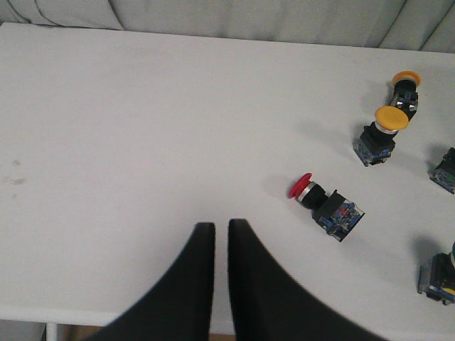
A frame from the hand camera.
If the gripper ignored the item closer to the image's top edge, which of the yellow button at [391, 117] or the red cap at [301, 185] would it pick?
a: the yellow button
b: the red cap
b

If a scanner bar swept this photo starting at its right side, which would it pass over sooner, the yellow button at [391, 117] or the red cap at [301, 185]?
a: the yellow button
b: the red cap
a

Sorting the red cap at [301, 185] and the yellow button at [391, 117] by pixel x in ascending order, which comes first, the red cap at [301, 185] or the yellow button at [391, 117]?
a: the red cap
b: the yellow button
a

